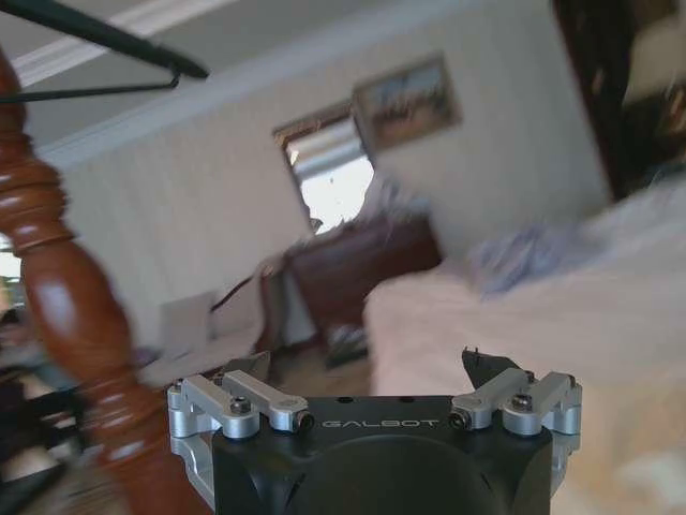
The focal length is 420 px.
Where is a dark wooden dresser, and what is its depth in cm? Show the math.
Location: (339, 267)
Opposite edges: (303, 295), (435, 243)
Span in the image = √((435 − 303)² + (295 − 243)²) = 142 px
Real span ≈ 108.8 cm
Distance = focal length × real span ÷ span in the image = 420 × 108.8 ÷ 142 = 321.8 cm
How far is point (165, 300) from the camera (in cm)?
379.3
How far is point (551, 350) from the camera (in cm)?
71.9
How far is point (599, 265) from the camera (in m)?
1.077
